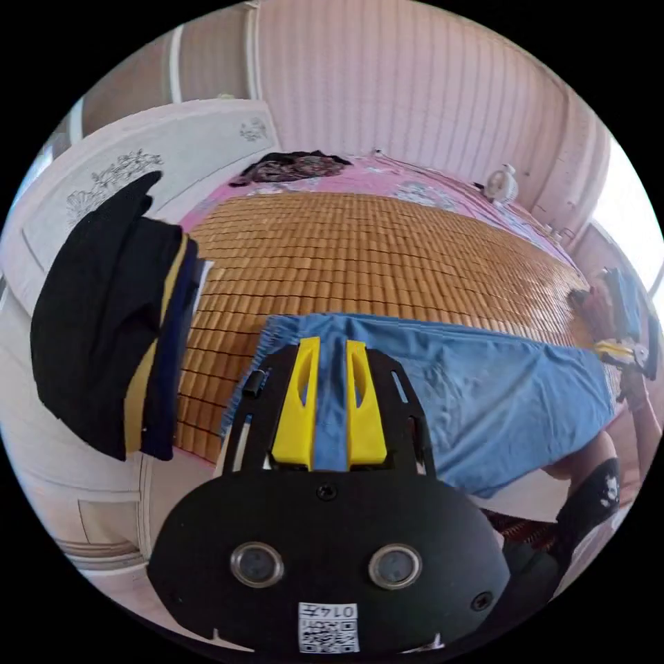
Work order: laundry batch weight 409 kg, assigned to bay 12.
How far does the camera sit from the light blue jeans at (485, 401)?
The distance between the camera and the light blue jeans at (485, 401) comes out to 24.6 centimetres.

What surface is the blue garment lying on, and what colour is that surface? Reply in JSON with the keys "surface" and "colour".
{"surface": "tiled mat on a bed", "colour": "brown"}

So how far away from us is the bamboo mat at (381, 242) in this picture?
The bamboo mat at (381, 242) lies at roughly 46.1 centimetres from the camera.

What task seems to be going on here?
Folding clothes

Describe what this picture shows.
A fisheye view shows a black gripper with yellow fingers over a blue garment on a brown tiled mat, with a stack of dark clothes to the left and a person's arm to the right.

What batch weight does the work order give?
409 kg

